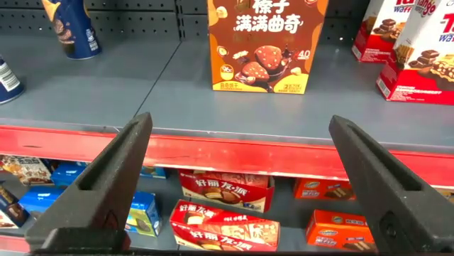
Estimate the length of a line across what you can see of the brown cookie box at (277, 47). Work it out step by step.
Actual span ≈ 13.3 cm
Edge pixels: (210, 47), (316, 47)
Span in the image = 316 - 210 = 106 px
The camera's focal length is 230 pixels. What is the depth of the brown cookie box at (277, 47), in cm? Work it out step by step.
Distance from the camera = focal length × actual span / span in the image = 230 × 13.3 / 106 = 28.9 cm
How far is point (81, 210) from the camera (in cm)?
6.7
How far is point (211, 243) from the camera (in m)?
0.524
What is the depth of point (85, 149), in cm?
29.2
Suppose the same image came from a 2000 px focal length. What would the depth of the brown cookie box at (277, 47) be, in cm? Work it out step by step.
Distance from the camera = focal length × actual span / span in the image = 2000 × 13.3 / 106 = 250.9 cm
